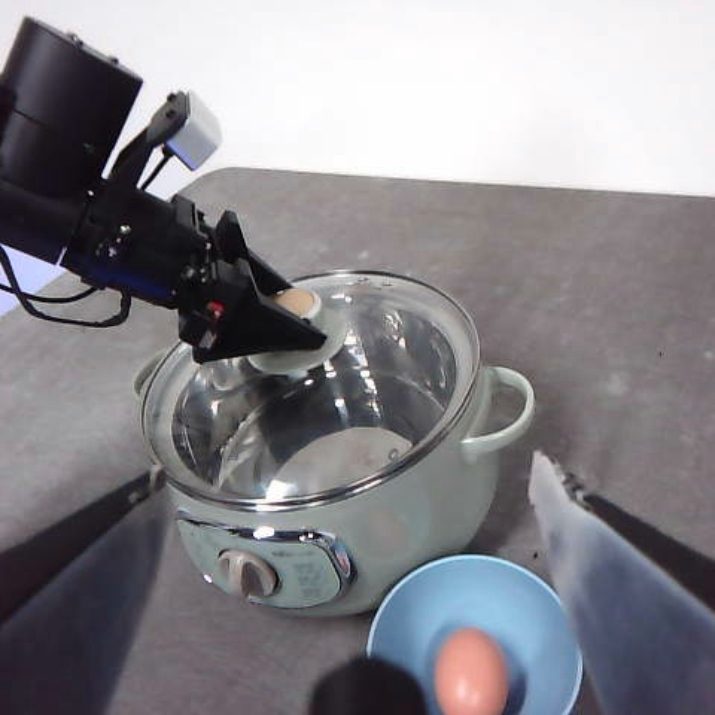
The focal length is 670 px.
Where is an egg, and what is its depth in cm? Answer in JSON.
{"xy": [474, 671], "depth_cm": 38.4}
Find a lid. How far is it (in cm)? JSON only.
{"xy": [361, 371], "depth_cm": 53.7}
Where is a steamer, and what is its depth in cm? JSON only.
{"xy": [420, 507], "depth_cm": 40.4}
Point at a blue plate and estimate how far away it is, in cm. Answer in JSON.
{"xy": [405, 632], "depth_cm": 41.6}
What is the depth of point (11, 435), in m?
0.697
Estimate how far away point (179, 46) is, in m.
1.007
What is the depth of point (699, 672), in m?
0.083
